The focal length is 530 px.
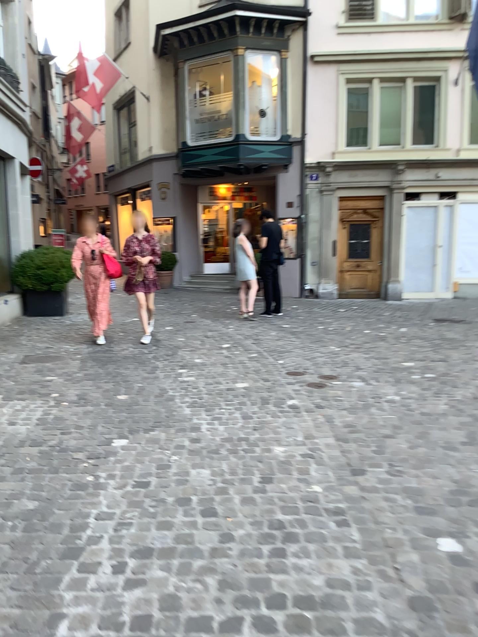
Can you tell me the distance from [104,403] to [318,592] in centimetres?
262

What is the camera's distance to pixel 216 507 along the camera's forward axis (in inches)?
102

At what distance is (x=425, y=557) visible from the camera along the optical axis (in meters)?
2.18

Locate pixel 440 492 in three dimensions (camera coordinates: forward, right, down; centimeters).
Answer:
(273, 105, 94)

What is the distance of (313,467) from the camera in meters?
3.06

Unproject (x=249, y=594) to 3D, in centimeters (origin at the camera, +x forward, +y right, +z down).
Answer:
(196, 4, 105)

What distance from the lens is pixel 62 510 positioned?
254 cm

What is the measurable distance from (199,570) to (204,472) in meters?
0.88

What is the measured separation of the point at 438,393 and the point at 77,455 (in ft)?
9.70

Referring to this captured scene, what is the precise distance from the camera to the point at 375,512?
2.55 meters

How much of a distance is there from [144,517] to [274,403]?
1.94 meters

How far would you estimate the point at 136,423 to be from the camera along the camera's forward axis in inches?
148

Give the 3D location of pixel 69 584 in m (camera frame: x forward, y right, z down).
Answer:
(2.00, -0.64, 1.04)

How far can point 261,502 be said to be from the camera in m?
2.65

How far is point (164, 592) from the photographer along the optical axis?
1.97 metres

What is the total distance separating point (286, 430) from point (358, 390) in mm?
1194

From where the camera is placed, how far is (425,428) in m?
3.66
